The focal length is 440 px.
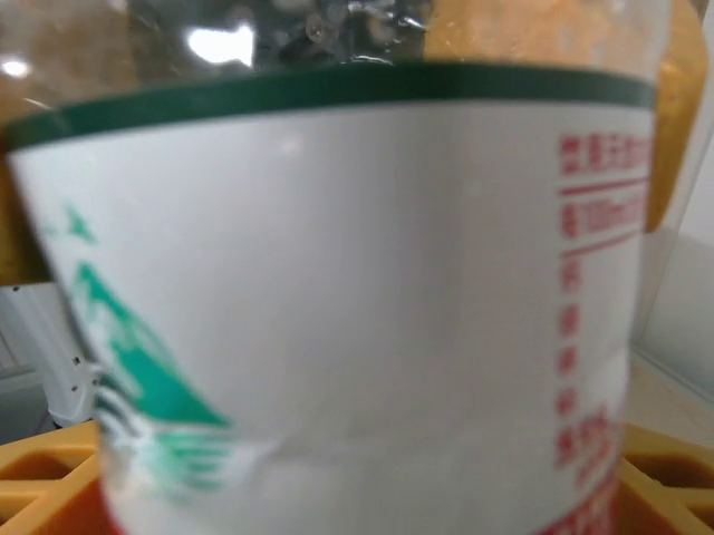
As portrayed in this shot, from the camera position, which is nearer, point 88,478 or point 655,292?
point 88,478

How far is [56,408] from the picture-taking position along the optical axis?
0.43m

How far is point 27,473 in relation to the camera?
7.0 cm

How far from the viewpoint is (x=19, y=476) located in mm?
69

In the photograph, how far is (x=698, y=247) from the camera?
0.68m

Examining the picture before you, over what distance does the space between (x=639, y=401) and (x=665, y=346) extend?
0.20 m

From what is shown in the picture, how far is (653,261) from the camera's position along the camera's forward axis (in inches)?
29.73

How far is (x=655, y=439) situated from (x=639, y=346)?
88.3cm

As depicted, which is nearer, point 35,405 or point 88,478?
point 88,478

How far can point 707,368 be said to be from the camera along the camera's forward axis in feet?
2.28

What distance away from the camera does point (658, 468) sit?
0.07m

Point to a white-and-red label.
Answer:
(357, 279)

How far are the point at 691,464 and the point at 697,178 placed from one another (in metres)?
0.77

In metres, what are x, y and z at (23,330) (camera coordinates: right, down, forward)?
(-0.309, 0.061, 0.407)

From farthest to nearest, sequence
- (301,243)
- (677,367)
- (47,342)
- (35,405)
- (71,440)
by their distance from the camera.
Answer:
(677,367)
(35,405)
(47,342)
(71,440)
(301,243)

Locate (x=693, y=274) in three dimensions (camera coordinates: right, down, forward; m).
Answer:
(0.539, 0.016, 0.693)

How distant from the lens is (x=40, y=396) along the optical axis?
2.256 feet

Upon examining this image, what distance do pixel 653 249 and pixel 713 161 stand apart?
169 mm
